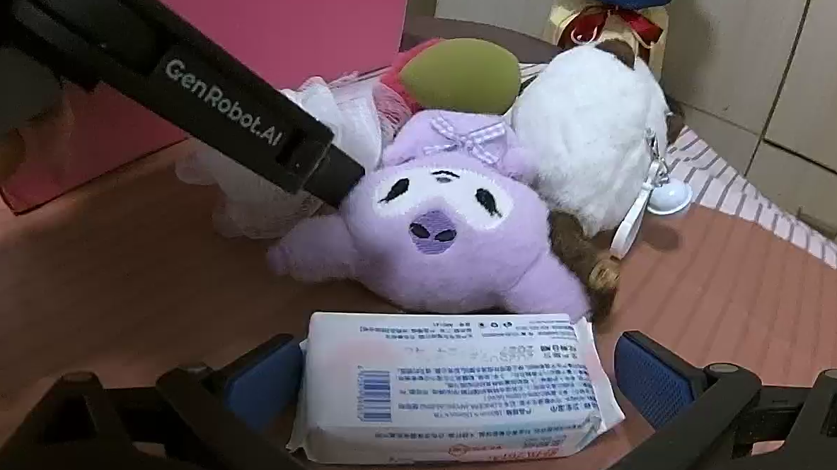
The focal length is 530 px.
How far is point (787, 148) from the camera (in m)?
0.823
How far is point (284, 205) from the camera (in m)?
0.188
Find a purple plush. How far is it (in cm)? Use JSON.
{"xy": [436, 233], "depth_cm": 17.5}
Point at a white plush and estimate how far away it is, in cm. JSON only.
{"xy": [585, 115], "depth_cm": 20.9}
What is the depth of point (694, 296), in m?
0.214
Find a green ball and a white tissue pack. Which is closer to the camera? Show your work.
Green ball: at (463, 73), depth ≈ 22.9 cm
White tissue pack: at (393, 389), depth ≈ 12.9 cm
Compare the depths: 12.9 < 22.9
Answer: white tissue pack
